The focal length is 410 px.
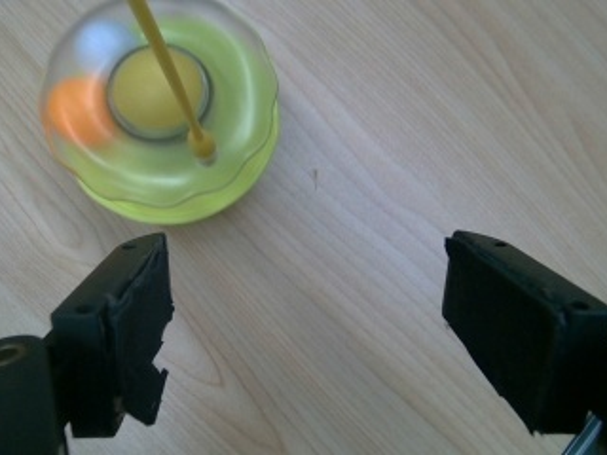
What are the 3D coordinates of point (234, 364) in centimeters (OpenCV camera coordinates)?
(-3.2, 6.3, 18.6)

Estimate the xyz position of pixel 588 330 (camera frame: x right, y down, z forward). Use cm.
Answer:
(4.5, 1.6, 6.8)

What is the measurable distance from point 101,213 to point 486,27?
23.2cm

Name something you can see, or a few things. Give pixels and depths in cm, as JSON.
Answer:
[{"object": "toy", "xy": [165, 114], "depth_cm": 13.9}]

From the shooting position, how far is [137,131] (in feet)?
0.456

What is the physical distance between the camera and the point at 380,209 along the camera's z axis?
211 millimetres

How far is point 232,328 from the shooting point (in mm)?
188

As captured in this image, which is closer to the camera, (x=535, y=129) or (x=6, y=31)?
(x=6, y=31)

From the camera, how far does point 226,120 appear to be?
5.67 inches

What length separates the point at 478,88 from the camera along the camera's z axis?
9.22 inches

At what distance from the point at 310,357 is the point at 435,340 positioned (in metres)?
0.062

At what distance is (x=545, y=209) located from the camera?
22.9cm

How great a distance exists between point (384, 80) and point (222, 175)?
12.2 cm

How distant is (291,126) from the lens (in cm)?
20.9

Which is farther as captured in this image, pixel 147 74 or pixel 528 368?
pixel 147 74

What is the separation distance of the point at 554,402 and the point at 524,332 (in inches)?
0.46

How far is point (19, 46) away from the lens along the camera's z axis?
0.189m

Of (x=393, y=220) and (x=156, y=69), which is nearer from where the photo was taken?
(x=156, y=69)
